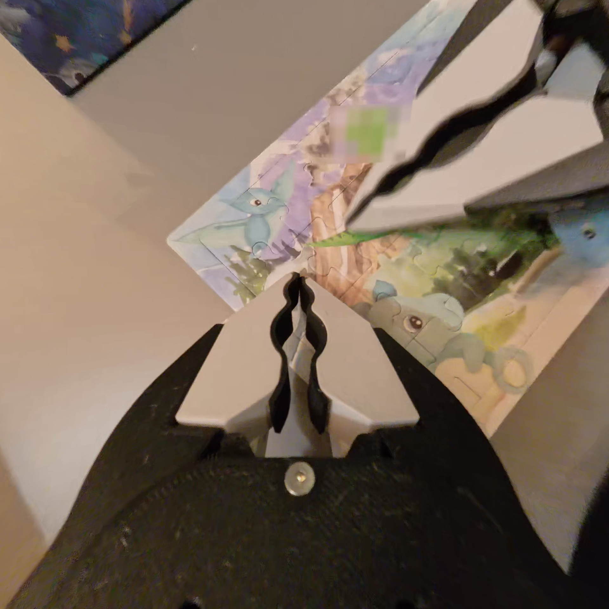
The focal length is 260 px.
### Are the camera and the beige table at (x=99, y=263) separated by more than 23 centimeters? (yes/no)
no

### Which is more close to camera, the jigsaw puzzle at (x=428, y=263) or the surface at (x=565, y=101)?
the surface at (x=565, y=101)

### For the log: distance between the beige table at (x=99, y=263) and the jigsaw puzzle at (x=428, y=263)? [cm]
20.7 centimeters

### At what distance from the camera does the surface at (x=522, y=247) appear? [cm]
15.7 centimeters

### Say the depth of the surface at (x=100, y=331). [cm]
15.4 centimeters

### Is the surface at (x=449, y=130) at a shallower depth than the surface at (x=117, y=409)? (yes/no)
yes

